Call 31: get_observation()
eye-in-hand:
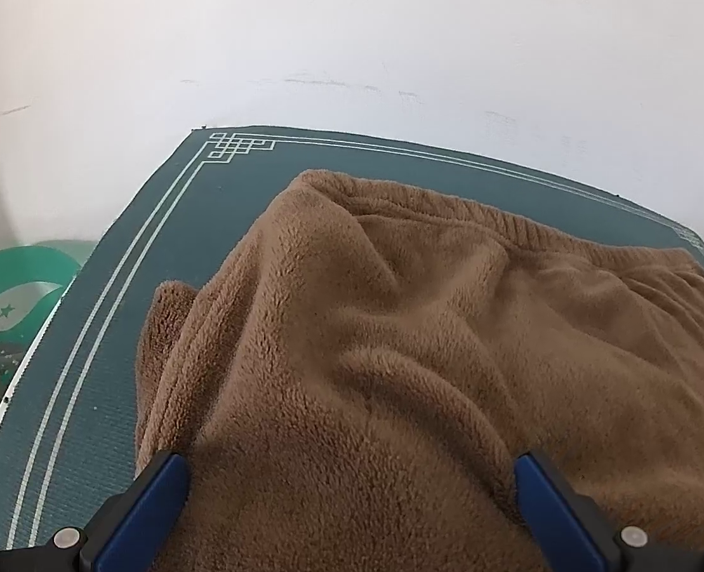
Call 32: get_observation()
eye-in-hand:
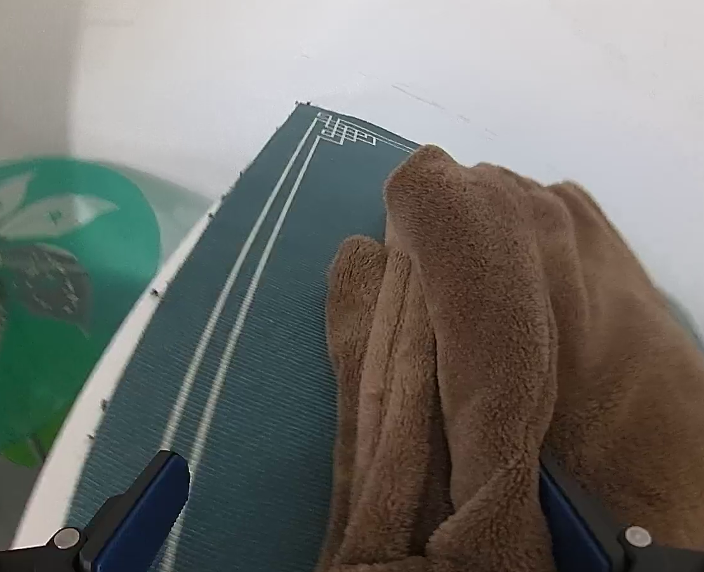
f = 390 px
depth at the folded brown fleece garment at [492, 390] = 91 millimeters.
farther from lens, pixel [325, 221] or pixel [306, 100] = Pixel [306, 100].
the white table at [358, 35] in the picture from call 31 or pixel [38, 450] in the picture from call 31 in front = Pixel [38, 450] in the picture from call 31.
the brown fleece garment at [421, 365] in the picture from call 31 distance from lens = 110 millimeters.
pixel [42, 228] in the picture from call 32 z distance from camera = 376 millimeters.
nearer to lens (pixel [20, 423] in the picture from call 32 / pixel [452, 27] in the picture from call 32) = Pixel [20, 423] in the picture from call 32.
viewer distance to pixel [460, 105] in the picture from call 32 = 461 millimeters.
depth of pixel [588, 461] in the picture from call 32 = 92 millimeters.
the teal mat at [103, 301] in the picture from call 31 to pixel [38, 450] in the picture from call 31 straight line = 95 millimeters.
